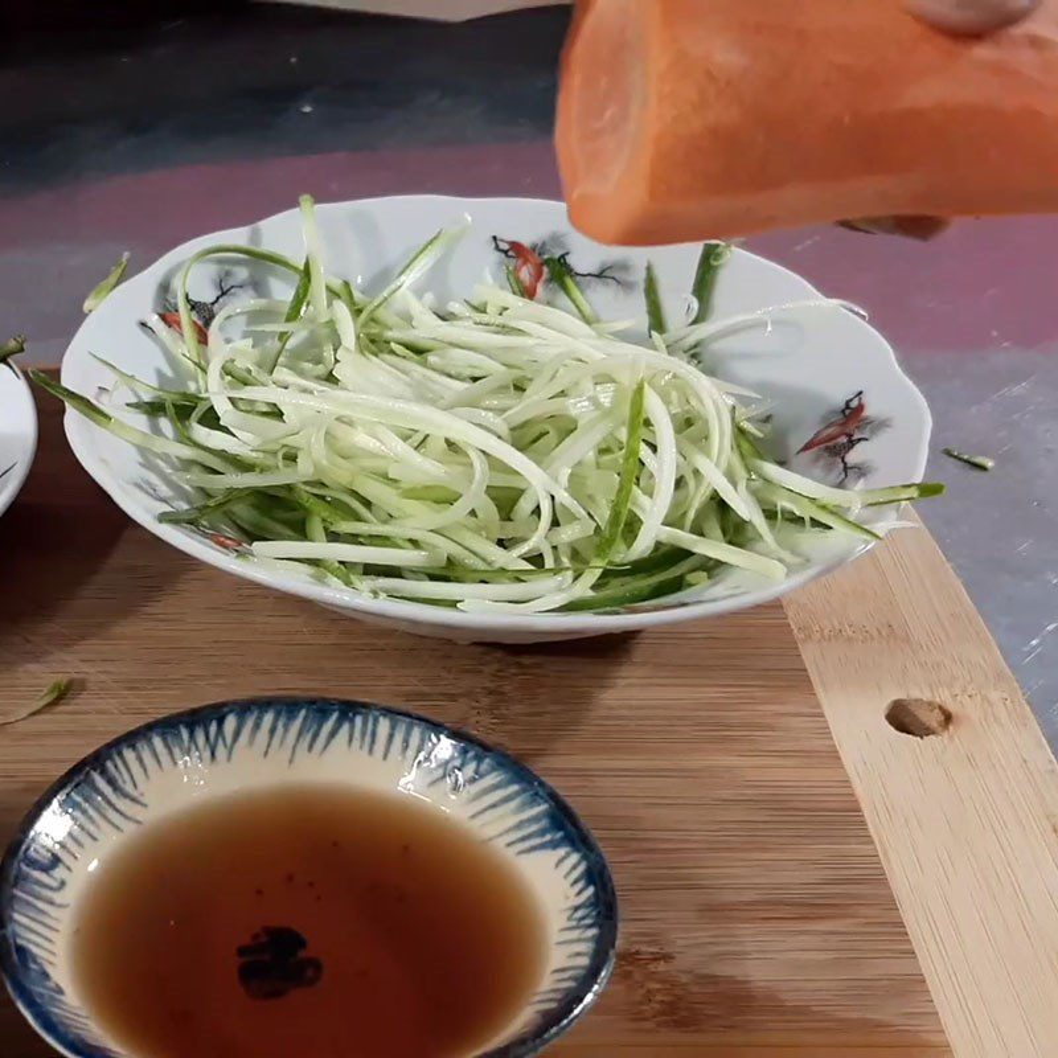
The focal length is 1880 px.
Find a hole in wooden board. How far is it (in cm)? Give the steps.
Pixel: (918, 717)
Endpoints: (885, 713), (951, 721)
Size in pixels = sqrt((951 - 885)^2 + (721 - 713)^2) = 66 px
Physical size: about 1.4 cm
Depth = focal length * physical size / size in pixels = 1880 * 1.4 / 66 = 39.9 cm
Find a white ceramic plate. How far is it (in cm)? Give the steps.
Pixel: (386, 236)
Endpoints: (69, 355), (922, 401)
Size in pixels = sqrt((922 - 69)^2 + (401 - 355)^2) = 854 px
Physical size: about 20.4 cm
Depth = focal length * physical size / size in pixels = 1880 * 20.4 / 854 = 44.9 cm
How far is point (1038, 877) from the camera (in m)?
0.376
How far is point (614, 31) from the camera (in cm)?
31.8
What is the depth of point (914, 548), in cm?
45.6
